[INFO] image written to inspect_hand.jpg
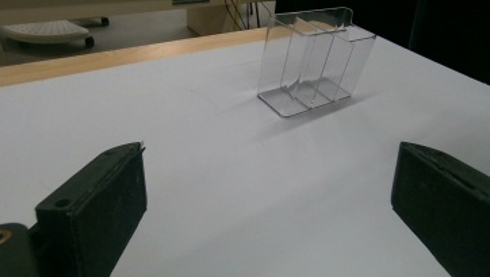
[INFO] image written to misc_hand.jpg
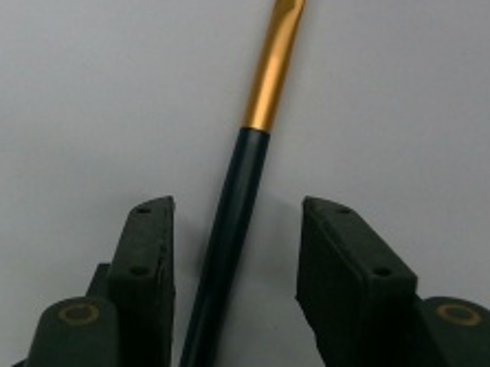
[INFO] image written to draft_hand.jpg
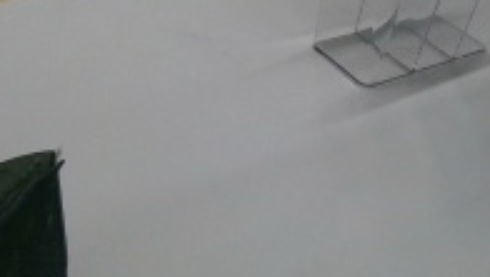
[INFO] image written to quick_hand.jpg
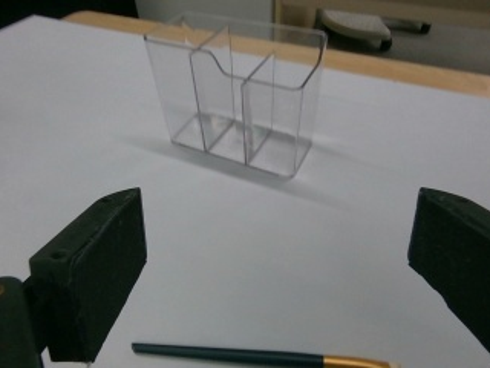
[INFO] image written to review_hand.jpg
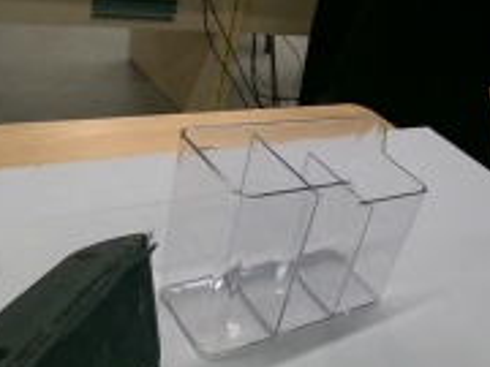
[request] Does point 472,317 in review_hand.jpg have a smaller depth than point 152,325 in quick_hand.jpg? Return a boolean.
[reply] false
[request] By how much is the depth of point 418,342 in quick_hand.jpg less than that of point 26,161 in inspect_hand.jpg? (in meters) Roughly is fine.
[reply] 0.07m
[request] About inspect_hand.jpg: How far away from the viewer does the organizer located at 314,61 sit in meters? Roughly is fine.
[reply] about 0.31m
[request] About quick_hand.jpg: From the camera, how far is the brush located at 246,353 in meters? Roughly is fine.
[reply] about 0.18m
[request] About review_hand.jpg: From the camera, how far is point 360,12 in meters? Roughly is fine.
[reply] about 1.38m
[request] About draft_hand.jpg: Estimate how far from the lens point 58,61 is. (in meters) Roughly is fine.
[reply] about 0.34m
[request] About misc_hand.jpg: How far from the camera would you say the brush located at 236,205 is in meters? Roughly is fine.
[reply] about 0.11m
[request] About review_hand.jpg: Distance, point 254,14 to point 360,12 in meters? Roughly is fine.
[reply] about 0.34m
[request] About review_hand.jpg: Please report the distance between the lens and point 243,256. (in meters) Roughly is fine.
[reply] about 0.27m
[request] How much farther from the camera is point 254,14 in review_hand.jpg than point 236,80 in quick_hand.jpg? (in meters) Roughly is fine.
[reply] 1.39m
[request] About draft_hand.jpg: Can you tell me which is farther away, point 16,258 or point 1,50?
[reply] point 1,50
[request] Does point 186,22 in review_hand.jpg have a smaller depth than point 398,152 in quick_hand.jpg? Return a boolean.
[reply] false
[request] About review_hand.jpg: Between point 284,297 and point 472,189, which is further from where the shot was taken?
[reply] point 472,189
